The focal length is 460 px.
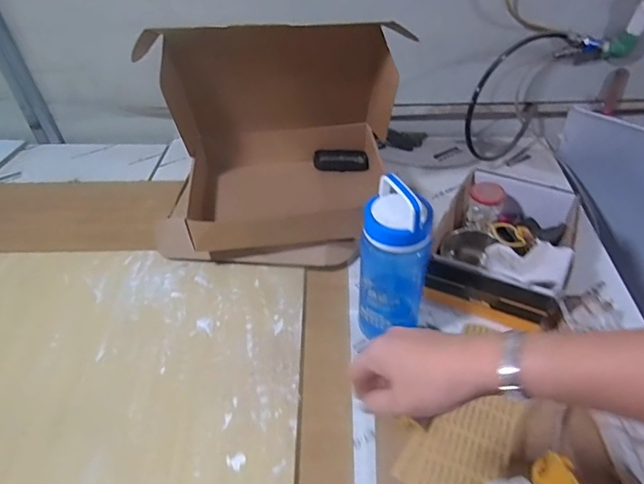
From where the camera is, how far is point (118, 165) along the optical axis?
121.7cm

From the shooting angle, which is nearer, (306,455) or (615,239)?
(306,455)

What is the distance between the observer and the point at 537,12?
3.392 feet

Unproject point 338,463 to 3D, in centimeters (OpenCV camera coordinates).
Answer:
(2.3, 31.4, 64.9)

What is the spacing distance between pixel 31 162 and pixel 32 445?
2.765 feet

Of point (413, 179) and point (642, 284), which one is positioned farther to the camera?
point (642, 284)

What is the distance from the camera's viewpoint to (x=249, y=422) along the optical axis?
26.27 inches

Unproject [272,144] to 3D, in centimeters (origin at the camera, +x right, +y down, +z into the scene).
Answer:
(-10.6, -20.7, 97.3)

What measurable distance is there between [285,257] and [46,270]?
47.9cm

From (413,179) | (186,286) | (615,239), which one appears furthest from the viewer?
(615,239)

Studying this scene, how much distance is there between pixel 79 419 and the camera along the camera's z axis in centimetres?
68.0

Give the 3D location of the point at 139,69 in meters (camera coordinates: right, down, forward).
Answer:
(-0.435, -0.411, 1.090)

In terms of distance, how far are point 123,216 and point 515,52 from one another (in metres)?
0.983

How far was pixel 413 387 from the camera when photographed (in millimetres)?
341

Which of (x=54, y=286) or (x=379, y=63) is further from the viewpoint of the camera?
(x=54, y=286)

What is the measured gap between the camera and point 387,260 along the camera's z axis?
655mm

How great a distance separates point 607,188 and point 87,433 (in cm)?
129.8

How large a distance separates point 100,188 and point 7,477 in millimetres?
693

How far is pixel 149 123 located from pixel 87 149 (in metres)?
0.209

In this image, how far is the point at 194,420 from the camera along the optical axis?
2.201 ft

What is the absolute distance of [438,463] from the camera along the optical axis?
609 mm

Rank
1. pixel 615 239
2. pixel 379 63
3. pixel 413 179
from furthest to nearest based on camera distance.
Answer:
pixel 615 239 → pixel 413 179 → pixel 379 63

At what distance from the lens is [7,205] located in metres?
1.110
